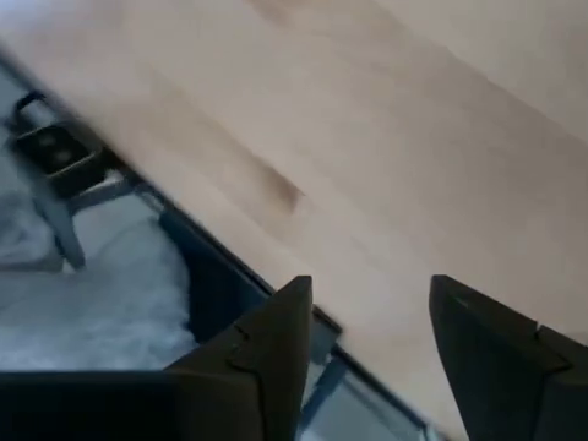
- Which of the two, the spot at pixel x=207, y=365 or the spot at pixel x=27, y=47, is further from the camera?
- In terms of distance to the camera, between the spot at pixel x=207, y=365 and the spot at pixel x=27, y=47 the larger belongs to the spot at pixel x=27, y=47.
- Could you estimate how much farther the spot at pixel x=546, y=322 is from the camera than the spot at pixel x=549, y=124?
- The spot at pixel x=546, y=322 sits deeper in the scene than the spot at pixel x=549, y=124, by 3 centimeters.
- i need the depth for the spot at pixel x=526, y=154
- Relative to the camera, the spot at pixel x=526, y=154 sits at a depth of 12 centimeters.
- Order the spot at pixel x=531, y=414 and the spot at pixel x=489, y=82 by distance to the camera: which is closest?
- Of the spot at pixel x=531, y=414 and the spot at pixel x=489, y=82, the camera is closer to the spot at pixel x=531, y=414.
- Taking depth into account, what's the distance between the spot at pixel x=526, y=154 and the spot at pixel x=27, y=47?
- The distance of the spot at pixel x=526, y=154 from the spot at pixel x=27, y=47 is about 35 centimeters.
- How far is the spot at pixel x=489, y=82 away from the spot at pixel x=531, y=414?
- Straight-line distance, the spot at pixel x=489, y=82 to the spot at pixel x=531, y=414: 10 centimeters.
